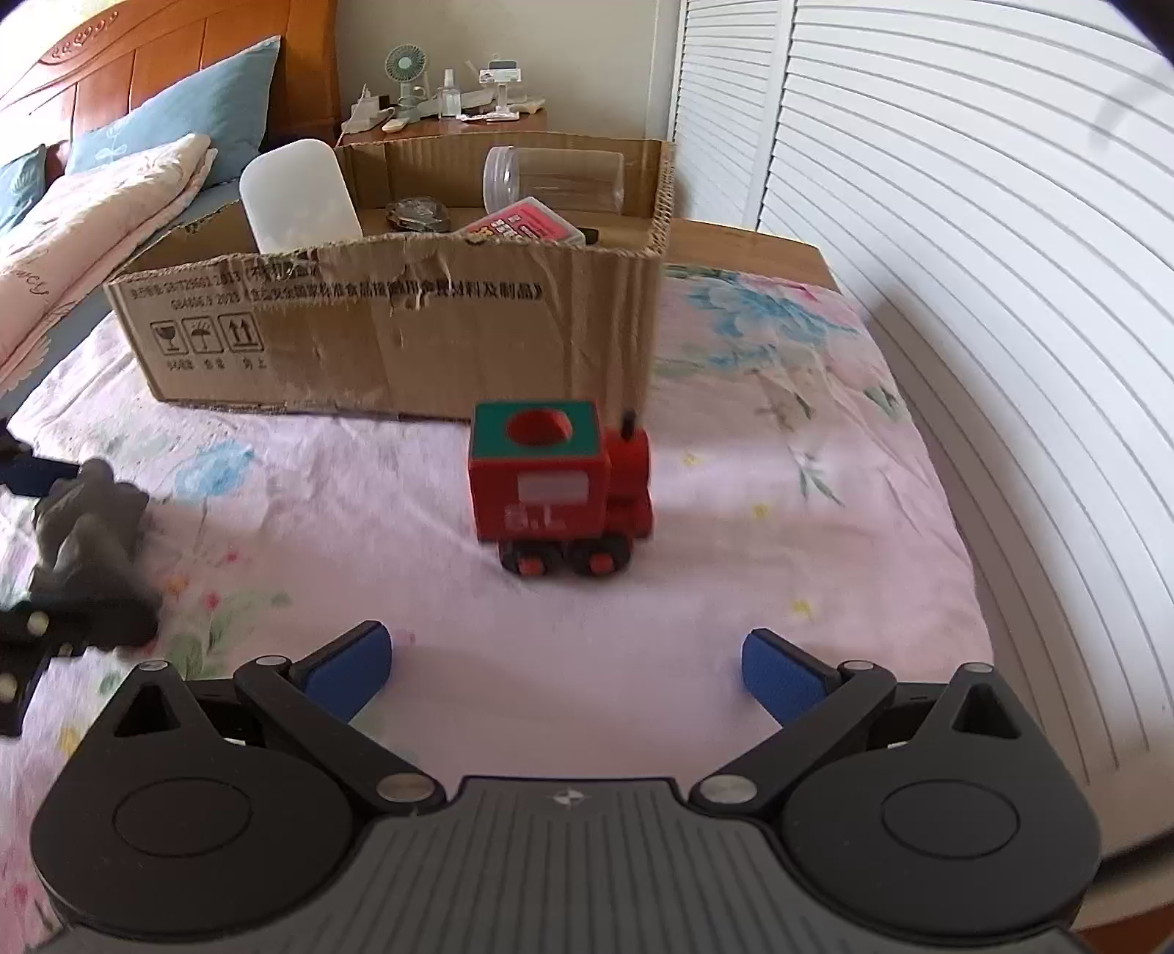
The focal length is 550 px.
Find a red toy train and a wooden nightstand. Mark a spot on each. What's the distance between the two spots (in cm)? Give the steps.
Red toy train: at (560, 485), depth ≈ 14.1 cm
Wooden nightstand: at (425, 127), depth ≈ 97.0 cm
Gap across the image ≈ 87.9 cm
Depth gap = 97.0 - 14.1 = 82.9 cm
Distance = sqrt(gap across the image^2 + depth gap^2) = sqrt(87.9^2 + 82.9^2) = 120.8 cm
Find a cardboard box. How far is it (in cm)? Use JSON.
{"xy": [389, 323], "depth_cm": 17.9}
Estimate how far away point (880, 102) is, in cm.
33.9
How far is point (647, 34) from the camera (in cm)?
101.7
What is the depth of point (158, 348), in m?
0.198
